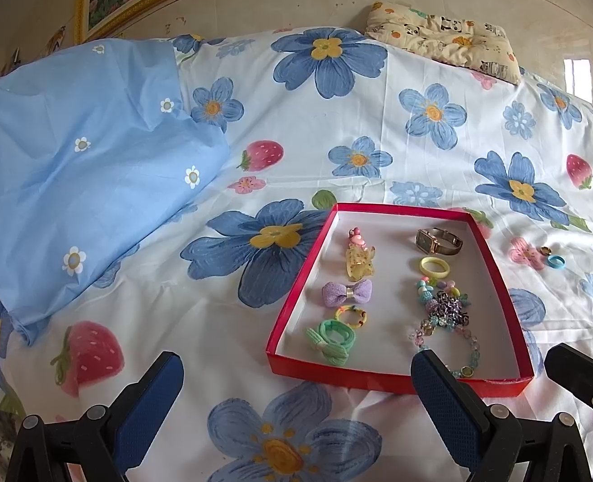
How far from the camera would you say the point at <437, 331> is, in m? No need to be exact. 0.22 m
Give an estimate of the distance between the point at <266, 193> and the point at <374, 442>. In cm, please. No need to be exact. 51 cm
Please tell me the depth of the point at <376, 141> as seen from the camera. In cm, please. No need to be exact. 62 cm
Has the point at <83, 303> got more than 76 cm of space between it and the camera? No
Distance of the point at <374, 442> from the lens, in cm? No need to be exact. 14 cm
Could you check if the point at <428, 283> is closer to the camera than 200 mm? No
